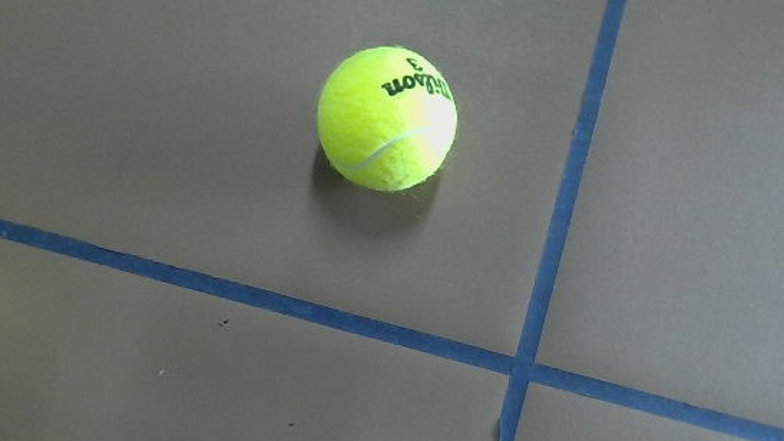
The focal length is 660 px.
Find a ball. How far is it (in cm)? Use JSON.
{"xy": [386, 105], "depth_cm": 29.7}
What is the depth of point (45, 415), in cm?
35.3
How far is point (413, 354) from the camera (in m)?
0.352
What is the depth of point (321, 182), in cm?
36.0
